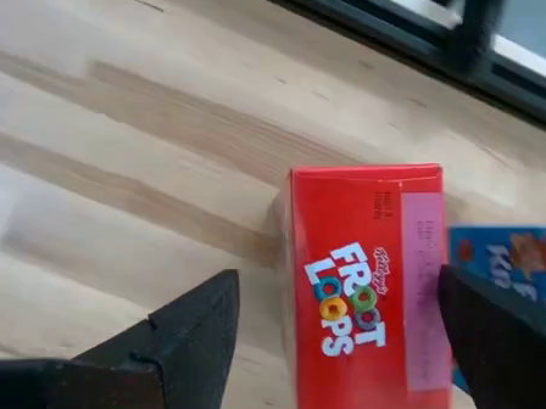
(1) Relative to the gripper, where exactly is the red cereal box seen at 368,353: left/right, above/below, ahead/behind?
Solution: Right 0.2 in, then down 0.7 in, then back 0.3 in.
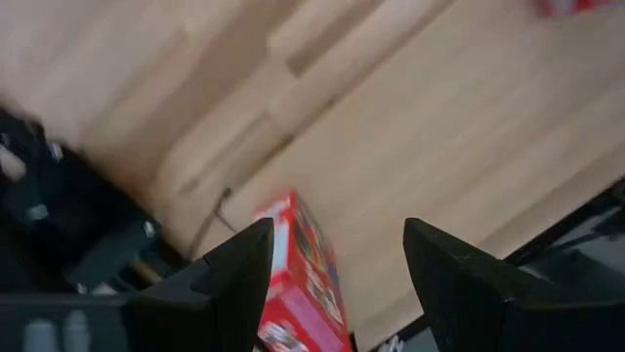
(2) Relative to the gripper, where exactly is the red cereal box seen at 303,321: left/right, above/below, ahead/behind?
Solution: Left 0.6 in, then down 3.1 in, then forward 1.6 in.
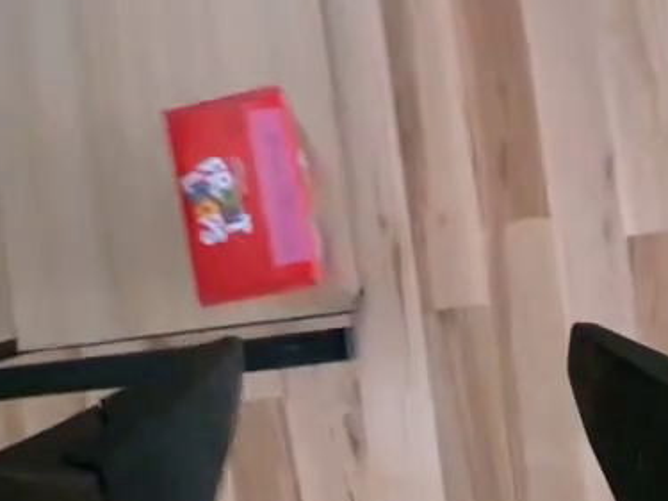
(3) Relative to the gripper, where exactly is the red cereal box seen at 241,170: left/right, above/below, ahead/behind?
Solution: Left 2.0 in, then up 0.5 in, then forward 4.0 in.
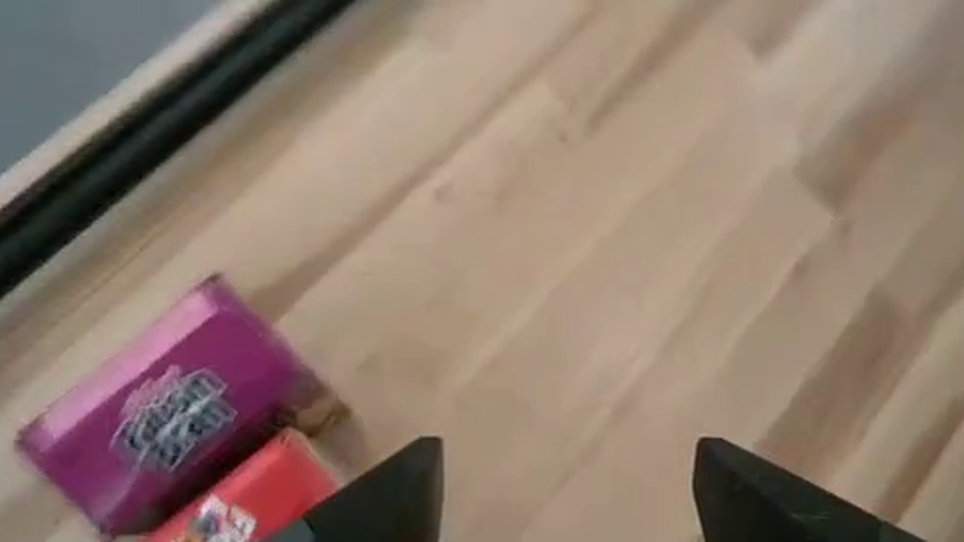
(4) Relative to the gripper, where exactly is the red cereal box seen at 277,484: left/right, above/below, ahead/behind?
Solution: Left 3.2 in, then down 1.6 in, then forward 2.5 in.
